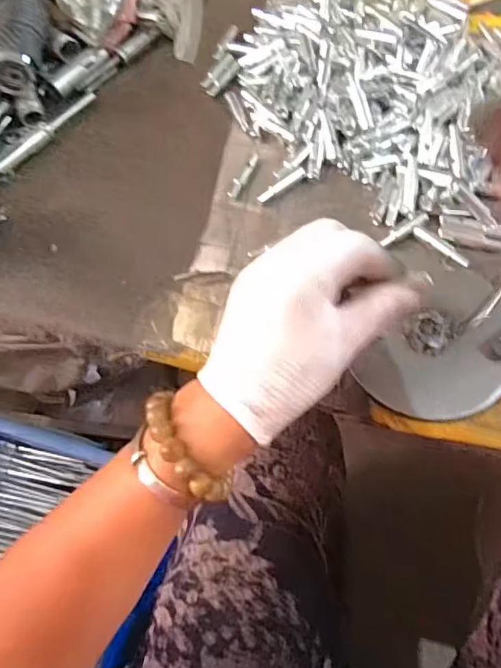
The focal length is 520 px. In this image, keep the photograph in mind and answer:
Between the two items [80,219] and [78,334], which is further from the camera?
[80,219]

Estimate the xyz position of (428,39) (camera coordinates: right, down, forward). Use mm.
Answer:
(168, -279, 452)

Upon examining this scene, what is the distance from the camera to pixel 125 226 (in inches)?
17.98

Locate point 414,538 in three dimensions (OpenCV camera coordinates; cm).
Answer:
(23.2, 28.5, 74.4)

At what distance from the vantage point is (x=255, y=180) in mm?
458

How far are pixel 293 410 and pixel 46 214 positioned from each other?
315 mm

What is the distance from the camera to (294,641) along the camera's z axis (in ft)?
1.448

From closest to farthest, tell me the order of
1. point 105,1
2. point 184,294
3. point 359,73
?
point 184,294
point 359,73
point 105,1

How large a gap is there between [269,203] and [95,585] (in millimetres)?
306

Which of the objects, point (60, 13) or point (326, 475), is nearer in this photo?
point (326, 475)

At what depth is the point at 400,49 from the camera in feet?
1.456

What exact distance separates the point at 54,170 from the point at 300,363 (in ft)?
1.148

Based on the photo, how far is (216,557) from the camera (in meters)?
0.446

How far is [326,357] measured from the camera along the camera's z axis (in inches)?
10.90

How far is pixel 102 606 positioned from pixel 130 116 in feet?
1.383

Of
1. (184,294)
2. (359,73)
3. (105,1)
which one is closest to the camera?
(184,294)

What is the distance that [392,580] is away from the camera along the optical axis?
74.6 centimetres

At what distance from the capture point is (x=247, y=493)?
0.445 metres

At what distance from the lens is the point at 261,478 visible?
0.447 m

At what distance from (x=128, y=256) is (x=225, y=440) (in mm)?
224

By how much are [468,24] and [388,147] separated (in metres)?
0.210

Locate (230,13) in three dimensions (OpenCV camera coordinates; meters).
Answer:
(-0.023, -0.367, 0.560)
